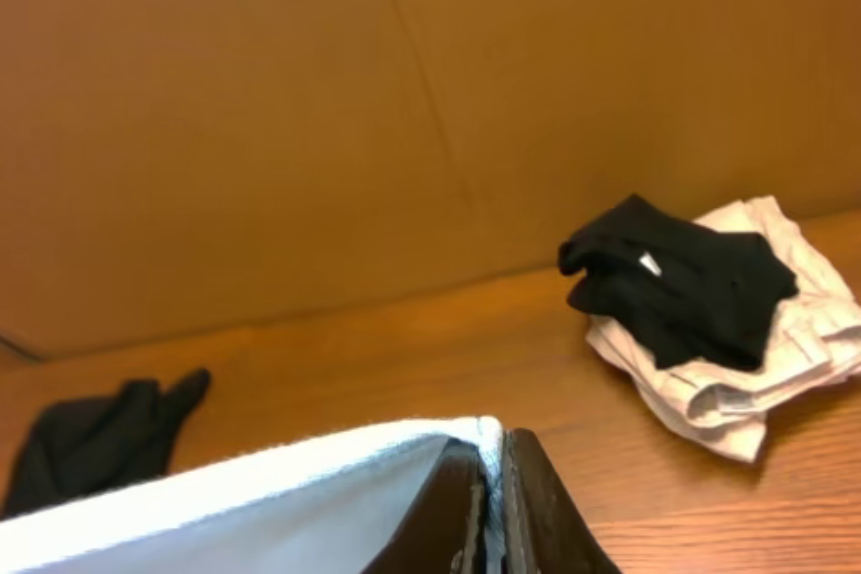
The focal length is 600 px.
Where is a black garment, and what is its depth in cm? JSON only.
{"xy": [693, 309], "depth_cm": 59.5}
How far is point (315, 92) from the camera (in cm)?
63.3
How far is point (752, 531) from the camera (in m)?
0.570
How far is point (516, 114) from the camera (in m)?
0.677
